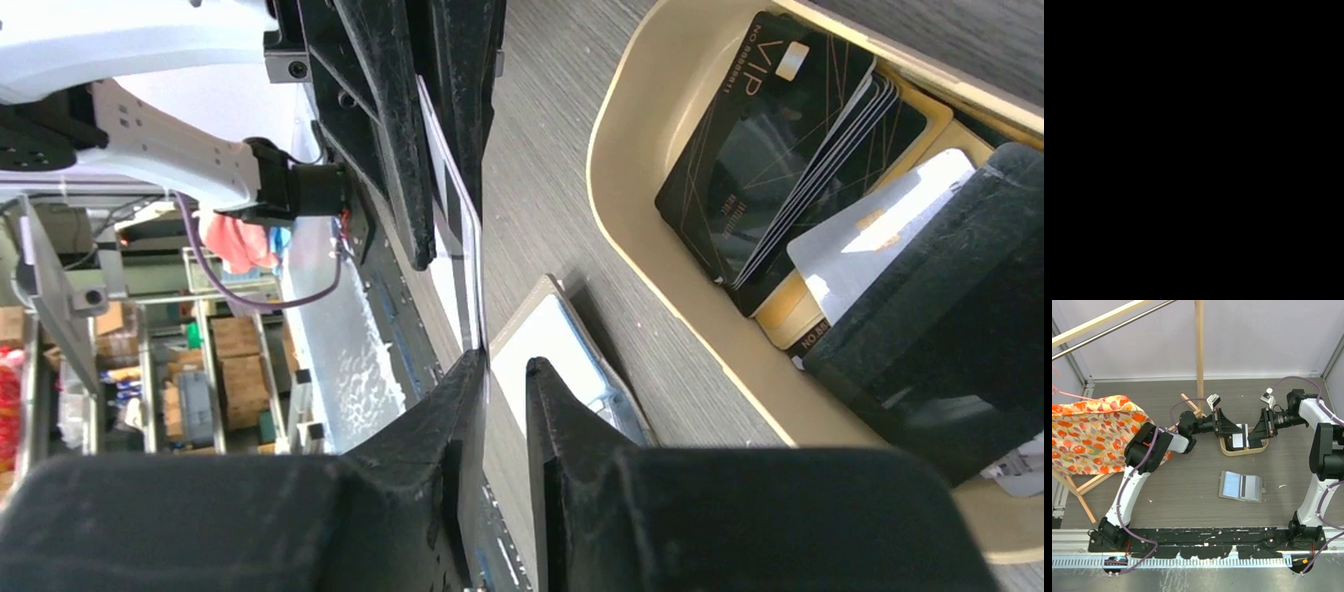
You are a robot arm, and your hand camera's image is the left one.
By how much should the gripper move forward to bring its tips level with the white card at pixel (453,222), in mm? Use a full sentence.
The approach depth from the fingertips to the white card at pixel (453,222) is about 20 mm.

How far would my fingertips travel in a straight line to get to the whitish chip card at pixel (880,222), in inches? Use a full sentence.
From the end effector fingertips to the whitish chip card at pixel (880,222) it is 4.7 in.

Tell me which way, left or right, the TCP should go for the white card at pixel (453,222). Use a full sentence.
With respect to the fingers, the white card at pixel (453,222) is located on the left.

